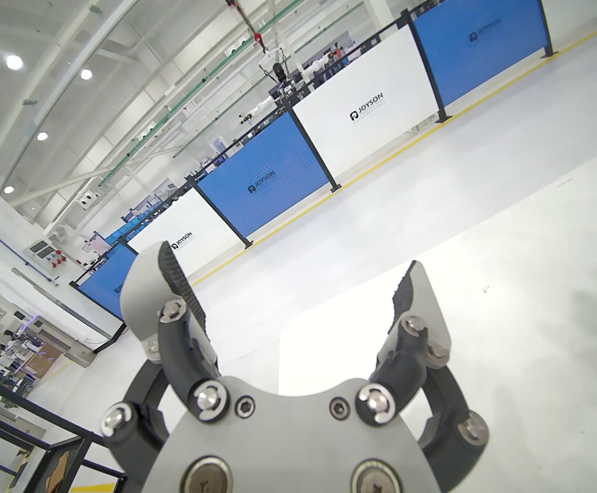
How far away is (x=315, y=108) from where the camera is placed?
227.2 centimetres

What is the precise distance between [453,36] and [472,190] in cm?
184.1

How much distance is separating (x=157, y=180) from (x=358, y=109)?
4.93 metres

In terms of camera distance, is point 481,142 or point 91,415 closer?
point 481,142

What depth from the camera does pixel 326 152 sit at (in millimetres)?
2507

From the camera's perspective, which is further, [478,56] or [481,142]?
[478,56]

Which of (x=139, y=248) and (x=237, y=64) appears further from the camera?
(x=237, y=64)

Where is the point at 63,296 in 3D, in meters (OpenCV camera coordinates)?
(-3.783, 0.727, 3.479)

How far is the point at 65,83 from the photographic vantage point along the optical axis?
3375 mm

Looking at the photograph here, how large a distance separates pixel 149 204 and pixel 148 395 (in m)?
6.19

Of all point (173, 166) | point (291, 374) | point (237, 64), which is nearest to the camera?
point (291, 374)

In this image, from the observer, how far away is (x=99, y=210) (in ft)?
17.54

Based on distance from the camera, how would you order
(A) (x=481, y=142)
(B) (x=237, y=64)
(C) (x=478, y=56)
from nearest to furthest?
(A) (x=481, y=142), (C) (x=478, y=56), (B) (x=237, y=64)

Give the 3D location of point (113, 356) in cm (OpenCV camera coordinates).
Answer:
(-246.9, 145.1, 296.4)

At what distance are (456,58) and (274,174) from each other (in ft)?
7.27

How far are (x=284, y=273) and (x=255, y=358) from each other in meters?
0.78

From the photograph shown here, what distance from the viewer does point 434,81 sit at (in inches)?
86.11

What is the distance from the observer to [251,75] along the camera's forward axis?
4.51 metres

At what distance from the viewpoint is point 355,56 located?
2.45m

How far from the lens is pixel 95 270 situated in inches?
141.70

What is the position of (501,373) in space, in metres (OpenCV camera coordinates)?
(0.249, 0.143, 0.243)

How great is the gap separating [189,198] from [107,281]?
92.91 inches

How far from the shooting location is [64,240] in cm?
472.9
